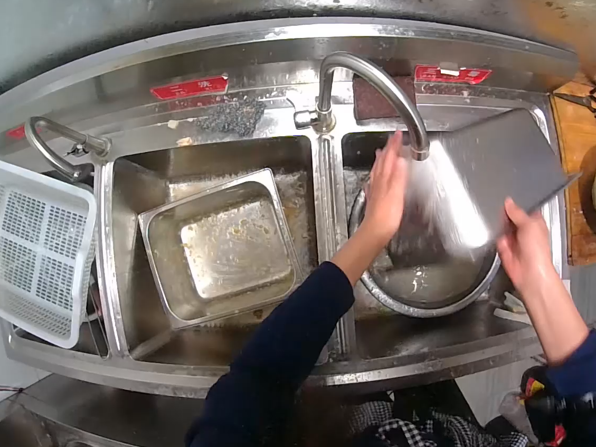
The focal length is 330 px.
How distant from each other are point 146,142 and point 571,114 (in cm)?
88.3

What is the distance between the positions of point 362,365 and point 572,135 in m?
0.64

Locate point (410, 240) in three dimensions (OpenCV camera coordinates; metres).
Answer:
(0.154, 0.025, 0.428)

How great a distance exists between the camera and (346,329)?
0.53 metres

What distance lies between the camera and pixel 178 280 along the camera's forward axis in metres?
0.74

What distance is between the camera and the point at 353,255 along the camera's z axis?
1.213 feet

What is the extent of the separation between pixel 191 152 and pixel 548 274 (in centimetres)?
79.1

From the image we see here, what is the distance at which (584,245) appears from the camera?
1.547 feet

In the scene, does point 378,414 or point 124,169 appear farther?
point 124,169

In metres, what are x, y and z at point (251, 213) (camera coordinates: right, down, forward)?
(-0.117, -0.024, 0.804)

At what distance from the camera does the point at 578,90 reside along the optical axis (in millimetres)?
484

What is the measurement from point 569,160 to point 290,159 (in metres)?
0.65

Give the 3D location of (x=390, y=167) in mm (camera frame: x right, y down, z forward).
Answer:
(116, -71, 394)

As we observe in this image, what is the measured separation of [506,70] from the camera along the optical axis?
509 millimetres

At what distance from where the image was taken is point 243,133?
543mm

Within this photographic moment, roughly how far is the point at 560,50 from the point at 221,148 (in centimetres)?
79.3

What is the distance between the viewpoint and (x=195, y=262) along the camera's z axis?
81.5 cm

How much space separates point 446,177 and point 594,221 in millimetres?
465

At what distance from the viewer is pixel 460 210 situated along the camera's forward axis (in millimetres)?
357
